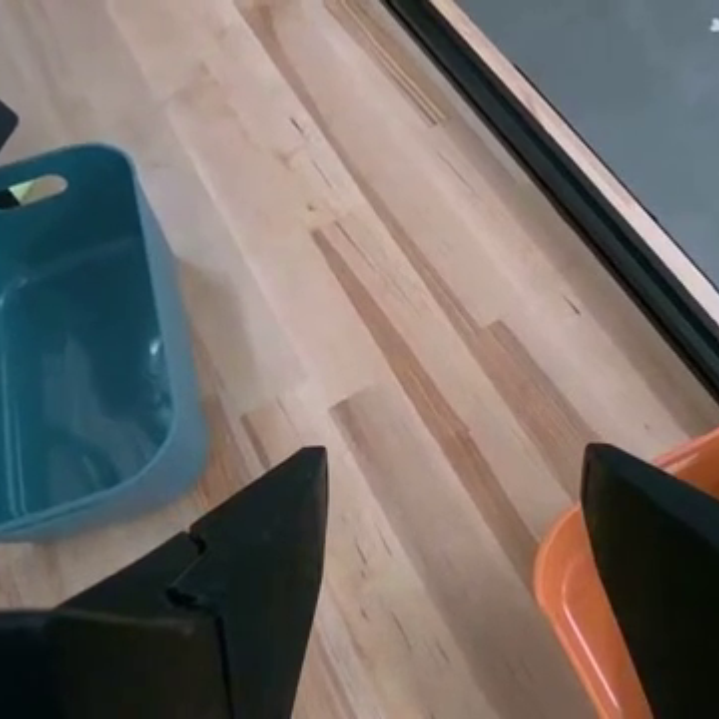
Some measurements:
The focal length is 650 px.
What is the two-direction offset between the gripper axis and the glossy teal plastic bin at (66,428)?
left: 8.3 in, down: 4.6 in

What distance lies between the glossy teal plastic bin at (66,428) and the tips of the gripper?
13.6 in

